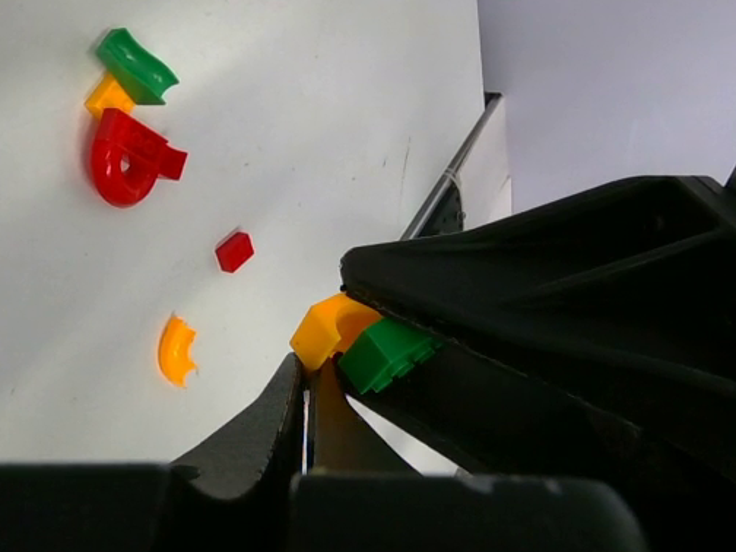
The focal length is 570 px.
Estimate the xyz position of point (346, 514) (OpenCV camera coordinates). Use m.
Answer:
(-0.001, 0.013, 0.031)

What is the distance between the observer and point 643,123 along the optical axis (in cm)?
74.0

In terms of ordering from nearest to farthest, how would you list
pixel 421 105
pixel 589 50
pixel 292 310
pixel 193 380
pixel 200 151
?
pixel 200 151 → pixel 193 380 → pixel 292 310 → pixel 421 105 → pixel 589 50

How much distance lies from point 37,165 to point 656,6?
65.6cm

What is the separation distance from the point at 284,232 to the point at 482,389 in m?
0.295

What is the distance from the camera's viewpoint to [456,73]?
65.4 centimetres

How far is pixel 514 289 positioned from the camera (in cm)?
12.4

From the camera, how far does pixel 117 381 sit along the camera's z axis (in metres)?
0.302

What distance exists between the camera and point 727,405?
9.0 centimetres

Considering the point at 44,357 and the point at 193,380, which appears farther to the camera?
the point at 193,380

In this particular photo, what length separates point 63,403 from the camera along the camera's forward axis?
0.274 metres

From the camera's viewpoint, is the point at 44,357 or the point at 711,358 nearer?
the point at 711,358

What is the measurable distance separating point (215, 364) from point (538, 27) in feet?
1.907

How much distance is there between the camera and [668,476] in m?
0.127

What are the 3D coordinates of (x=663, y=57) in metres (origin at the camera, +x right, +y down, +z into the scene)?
(0.337, -0.249, 0.678)

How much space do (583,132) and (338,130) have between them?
454 millimetres

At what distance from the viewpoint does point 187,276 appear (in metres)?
0.336

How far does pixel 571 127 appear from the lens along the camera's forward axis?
0.784 meters

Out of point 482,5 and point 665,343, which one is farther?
point 482,5

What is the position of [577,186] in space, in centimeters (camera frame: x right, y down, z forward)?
(30.0, -12.9, 84.5)

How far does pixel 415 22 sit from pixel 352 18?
11.6 centimetres

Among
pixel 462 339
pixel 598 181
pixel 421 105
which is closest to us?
pixel 462 339

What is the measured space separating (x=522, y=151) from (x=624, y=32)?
8.07 inches
